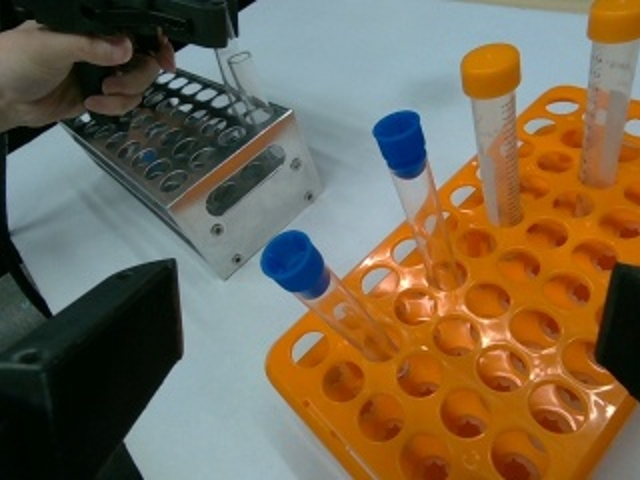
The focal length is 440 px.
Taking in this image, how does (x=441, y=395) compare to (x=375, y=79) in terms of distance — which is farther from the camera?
(x=375, y=79)

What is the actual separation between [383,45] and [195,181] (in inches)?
11.80

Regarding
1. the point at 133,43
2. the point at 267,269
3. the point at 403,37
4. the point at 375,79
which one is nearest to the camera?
the point at 267,269

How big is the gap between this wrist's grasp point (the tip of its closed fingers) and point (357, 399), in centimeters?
8.4

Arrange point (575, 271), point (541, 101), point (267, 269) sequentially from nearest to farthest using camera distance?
point (267, 269)
point (575, 271)
point (541, 101)

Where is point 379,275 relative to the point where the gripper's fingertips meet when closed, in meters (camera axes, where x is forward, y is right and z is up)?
(0.127, 0.018, -0.013)

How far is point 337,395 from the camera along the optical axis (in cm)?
18.0

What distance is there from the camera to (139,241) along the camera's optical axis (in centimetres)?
36.6

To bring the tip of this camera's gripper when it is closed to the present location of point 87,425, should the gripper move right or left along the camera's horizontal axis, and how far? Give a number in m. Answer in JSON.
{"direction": "left", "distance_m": 0.049}

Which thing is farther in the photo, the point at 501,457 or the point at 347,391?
the point at 347,391

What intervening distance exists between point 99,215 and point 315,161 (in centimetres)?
20.7

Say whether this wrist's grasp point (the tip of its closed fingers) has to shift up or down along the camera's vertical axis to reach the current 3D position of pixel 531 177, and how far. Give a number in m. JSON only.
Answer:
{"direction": "up", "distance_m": 0.039}

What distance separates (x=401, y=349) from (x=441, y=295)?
0.102 ft

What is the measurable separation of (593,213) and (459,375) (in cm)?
10.1

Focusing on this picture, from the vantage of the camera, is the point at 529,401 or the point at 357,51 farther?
the point at 357,51

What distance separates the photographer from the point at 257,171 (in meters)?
0.296

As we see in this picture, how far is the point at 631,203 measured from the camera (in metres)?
0.191

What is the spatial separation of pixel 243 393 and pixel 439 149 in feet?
0.723

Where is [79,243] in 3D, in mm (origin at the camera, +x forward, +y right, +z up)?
(388, -209, -3)

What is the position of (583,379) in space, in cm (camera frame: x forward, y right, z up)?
(15.2, 9.6, -5.1)

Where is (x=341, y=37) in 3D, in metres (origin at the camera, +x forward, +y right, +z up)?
(0.501, 0.025, 0.235)

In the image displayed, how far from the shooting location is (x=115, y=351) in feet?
0.236

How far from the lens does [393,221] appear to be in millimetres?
294

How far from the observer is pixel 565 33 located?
37.7 cm

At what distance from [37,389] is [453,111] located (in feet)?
1.153

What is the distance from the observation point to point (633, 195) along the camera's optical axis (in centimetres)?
19.9

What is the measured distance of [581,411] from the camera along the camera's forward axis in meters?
0.147
